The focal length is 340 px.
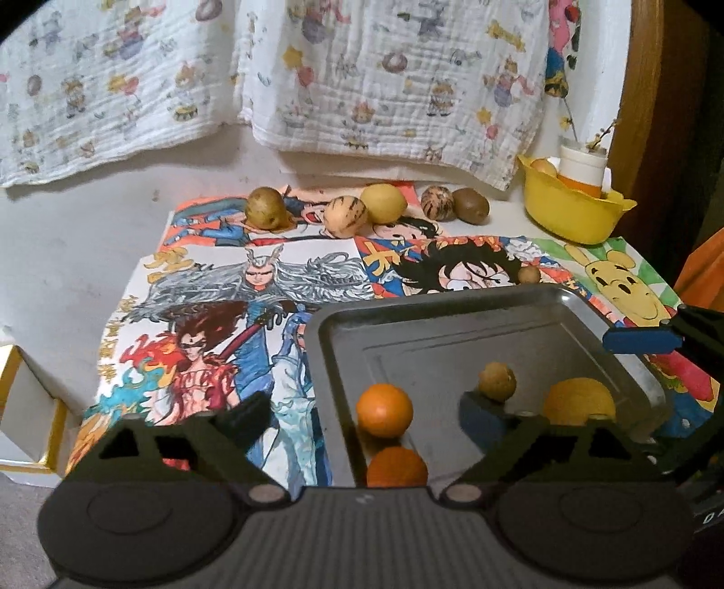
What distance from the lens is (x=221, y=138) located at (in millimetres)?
403

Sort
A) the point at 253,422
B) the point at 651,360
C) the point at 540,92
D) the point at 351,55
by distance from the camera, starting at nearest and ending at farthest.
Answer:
the point at 253,422 → the point at 651,360 → the point at 351,55 → the point at 540,92

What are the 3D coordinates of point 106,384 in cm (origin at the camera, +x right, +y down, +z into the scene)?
(-20.2, 5.5, 19.9)

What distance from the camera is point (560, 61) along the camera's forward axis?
0.396m

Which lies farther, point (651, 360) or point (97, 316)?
point (97, 316)

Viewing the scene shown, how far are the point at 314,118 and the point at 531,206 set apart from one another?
366 millimetres

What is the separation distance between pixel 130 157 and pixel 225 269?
282mm

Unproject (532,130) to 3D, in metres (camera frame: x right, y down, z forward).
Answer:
(0.286, -0.314, 0.461)

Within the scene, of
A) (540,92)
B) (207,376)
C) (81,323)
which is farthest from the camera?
(81,323)

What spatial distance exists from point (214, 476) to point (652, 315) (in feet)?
1.693

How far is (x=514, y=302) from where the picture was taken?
1.059 ft

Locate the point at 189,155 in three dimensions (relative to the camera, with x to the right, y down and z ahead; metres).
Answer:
(-0.258, -0.232, 0.402)

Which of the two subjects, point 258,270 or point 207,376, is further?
point 258,270

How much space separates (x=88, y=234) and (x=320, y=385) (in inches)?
20.51

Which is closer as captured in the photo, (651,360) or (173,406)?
(173,406)

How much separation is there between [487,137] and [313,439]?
49.6cm

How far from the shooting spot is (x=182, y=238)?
0.365 meters

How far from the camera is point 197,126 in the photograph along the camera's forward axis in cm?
34.8

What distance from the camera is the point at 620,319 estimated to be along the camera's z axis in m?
0.315

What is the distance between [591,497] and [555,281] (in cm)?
37.9

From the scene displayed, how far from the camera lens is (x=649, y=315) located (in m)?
0.340

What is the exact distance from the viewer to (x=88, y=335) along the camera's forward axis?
1.756 ft

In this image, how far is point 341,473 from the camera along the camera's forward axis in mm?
169
